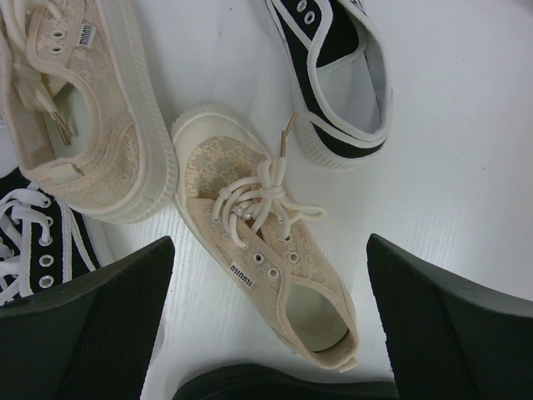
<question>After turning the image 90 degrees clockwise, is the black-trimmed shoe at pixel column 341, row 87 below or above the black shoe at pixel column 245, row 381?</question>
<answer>below</answer>
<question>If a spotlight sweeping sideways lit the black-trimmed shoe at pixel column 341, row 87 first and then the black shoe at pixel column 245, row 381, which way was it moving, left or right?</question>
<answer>left</answer>
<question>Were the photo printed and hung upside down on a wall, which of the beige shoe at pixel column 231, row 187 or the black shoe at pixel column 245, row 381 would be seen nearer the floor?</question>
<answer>the beige shoe</answer>
